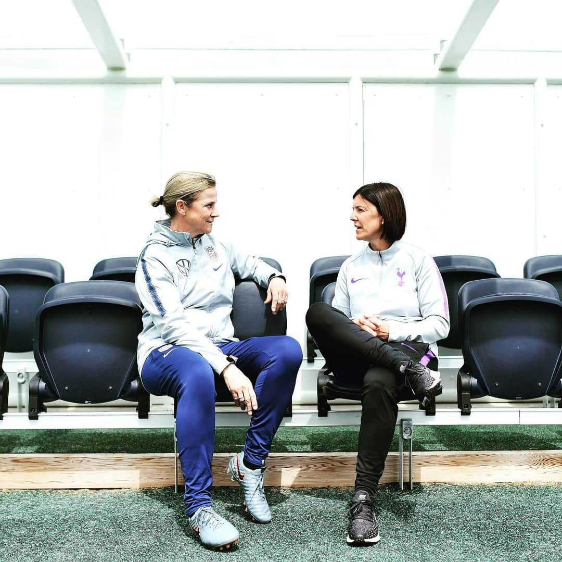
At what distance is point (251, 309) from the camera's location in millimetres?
2365

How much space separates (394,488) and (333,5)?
3.37 m

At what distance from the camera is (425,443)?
9.25 feet

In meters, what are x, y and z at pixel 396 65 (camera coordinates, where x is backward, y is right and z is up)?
(-4.10, 0.81, 1.51)

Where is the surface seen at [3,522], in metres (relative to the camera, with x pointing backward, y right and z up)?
(-1.93, -0.91, -0.80)

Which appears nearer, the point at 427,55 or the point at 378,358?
the point at 378,358

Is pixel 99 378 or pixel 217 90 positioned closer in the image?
pixel 99 378

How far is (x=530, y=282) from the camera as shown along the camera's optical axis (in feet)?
8.13

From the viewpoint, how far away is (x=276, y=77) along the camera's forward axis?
4.03 meters

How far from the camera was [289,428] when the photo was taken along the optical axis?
3121 mm

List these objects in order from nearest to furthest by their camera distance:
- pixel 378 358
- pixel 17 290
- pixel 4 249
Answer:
1. pixel 378 358
2. pixel 17 290
3. pixel 4 249

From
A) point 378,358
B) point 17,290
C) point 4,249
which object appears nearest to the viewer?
point 378,358

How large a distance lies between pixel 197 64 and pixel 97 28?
2.34ft

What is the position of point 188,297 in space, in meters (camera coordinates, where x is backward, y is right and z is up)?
(-2.20, -0.35, -0.06)

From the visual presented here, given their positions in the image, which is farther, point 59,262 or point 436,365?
point 59,262

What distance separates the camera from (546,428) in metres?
3.04

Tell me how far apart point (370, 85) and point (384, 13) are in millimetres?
566

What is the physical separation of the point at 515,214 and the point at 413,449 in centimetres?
212

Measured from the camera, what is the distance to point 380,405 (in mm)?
1915

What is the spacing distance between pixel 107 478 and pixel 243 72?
9.36 ft

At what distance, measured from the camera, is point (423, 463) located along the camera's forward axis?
2248 millimetres

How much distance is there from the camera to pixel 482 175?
13.4 feet

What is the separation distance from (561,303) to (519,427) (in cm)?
112
